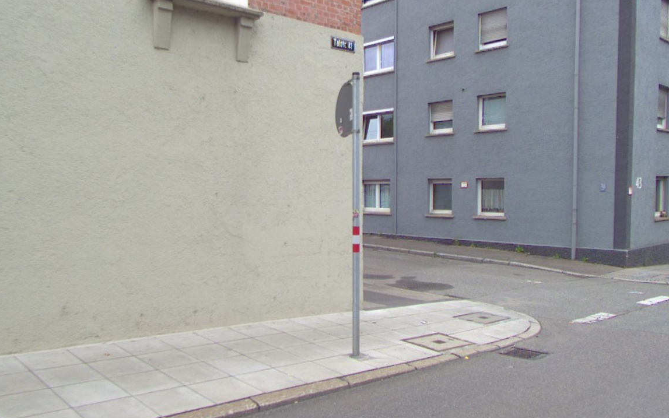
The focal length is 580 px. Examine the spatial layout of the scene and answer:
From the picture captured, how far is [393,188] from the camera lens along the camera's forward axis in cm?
2250

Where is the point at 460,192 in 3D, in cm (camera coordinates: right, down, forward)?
(428, -56, 2048)

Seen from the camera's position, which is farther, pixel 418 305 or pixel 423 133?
pixel 423 133

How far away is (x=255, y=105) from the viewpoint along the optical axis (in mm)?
7339

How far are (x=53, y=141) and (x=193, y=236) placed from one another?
6.25 feet

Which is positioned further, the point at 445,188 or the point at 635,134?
the point at 445,188

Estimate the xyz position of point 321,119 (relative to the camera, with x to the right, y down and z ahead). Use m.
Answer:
(-0.21, -1.22, 8.20)

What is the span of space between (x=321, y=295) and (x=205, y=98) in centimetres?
317

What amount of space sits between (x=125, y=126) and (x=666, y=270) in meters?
15.0

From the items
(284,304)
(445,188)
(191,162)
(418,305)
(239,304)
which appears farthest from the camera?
(445,188)

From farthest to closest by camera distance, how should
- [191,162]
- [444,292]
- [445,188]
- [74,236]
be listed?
[445,188] → [444,292] → [191,162] → [74,236]

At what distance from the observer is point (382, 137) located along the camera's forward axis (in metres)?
23.0

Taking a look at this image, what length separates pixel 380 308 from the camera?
29.4 ft

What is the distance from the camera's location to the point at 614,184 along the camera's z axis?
56.0 ft

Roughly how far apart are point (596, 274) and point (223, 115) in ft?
39.1

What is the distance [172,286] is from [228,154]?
5.59 feet

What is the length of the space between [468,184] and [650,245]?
18.2ft

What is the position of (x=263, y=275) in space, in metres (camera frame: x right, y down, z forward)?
(-0.93, 0.84, 7.53)

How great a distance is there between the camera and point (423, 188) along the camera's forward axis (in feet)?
70.7

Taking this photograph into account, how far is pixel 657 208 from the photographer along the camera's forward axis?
18118 mm

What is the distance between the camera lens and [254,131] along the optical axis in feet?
24.1

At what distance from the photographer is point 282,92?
7.66 metres

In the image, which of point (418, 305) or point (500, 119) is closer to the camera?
point (418, 305)
